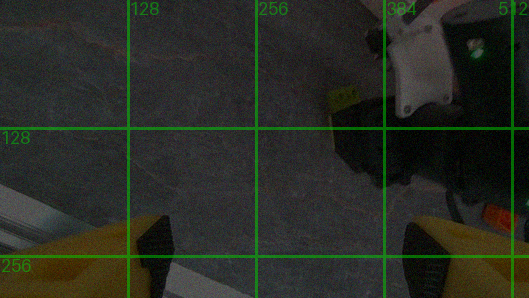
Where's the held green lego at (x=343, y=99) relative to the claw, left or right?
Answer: right
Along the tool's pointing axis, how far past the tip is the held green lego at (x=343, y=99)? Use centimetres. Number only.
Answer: 24
